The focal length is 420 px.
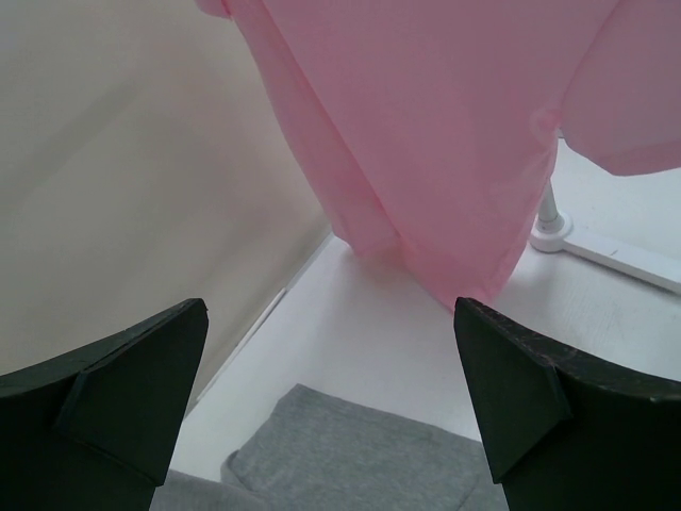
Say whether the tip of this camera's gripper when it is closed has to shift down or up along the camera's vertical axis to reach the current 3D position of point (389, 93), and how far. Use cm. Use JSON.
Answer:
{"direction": "up", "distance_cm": 17.0}

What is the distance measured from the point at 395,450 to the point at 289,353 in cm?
23.1

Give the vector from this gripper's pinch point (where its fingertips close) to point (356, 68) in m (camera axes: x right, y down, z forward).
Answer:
(0.018, -0.191, 0.227)

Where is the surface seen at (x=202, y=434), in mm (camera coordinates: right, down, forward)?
(-214, 263, 629)

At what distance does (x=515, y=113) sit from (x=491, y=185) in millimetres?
81

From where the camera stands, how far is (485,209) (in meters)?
0.44

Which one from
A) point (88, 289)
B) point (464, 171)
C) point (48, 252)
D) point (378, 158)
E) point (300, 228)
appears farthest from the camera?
point (300, 228)

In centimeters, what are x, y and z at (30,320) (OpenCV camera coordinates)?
(-38.2, 7.2, 50.1)

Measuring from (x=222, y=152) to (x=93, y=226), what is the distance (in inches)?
8.07

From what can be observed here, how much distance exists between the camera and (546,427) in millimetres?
82

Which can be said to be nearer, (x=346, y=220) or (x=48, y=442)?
(x=48, y=442)

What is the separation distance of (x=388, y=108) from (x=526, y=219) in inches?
7.33

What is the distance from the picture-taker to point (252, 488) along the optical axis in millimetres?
537

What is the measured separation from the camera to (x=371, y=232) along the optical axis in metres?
0.61

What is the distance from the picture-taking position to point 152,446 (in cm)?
11.0

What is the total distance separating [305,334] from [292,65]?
39.7cm

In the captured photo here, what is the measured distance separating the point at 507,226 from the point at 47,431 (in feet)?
1.45

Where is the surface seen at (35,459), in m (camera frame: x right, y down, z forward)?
(-0.052, 0.033, 0.069)

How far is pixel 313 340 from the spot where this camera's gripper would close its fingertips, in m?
0.52

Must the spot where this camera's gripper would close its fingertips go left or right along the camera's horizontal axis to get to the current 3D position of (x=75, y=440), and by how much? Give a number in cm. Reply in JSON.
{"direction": "left", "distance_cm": 4.6}

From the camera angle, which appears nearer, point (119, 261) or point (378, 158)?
point (378, 158)

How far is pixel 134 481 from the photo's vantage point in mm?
101

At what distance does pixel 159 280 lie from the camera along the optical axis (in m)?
0.60

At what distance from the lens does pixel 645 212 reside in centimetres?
55.0

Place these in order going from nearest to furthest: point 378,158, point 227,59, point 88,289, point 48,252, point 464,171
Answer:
point 464,171 → point 378,158 → point 48,252 → point 88,289 → point 227,59

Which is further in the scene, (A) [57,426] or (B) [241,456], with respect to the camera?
(B) [241,456]

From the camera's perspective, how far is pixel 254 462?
1.821ft
